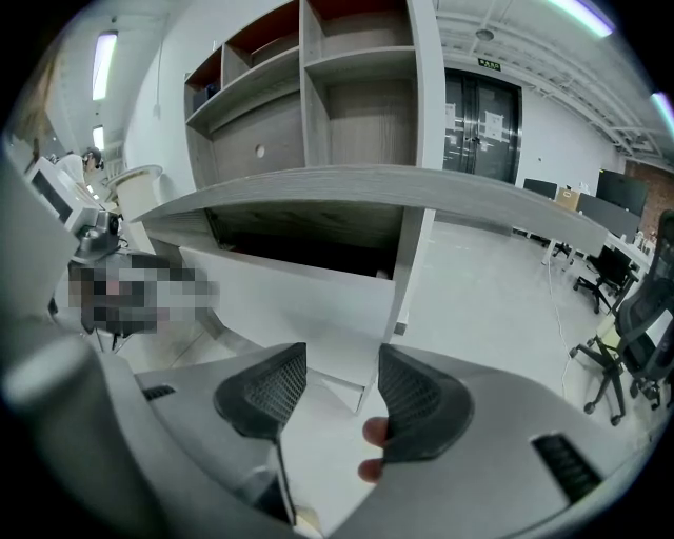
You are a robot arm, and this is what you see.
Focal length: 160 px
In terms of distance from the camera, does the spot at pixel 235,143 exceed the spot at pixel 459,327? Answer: nope
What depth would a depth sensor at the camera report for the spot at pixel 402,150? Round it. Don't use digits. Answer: thirty-four centimetres
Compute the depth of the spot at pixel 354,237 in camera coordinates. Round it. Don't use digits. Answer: twelve centimetres
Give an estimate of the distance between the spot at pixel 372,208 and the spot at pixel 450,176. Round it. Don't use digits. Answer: six centimetres
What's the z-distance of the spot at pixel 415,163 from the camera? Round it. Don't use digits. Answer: twenty-nine centimetres
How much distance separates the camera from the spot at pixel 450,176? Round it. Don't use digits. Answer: three centimetres
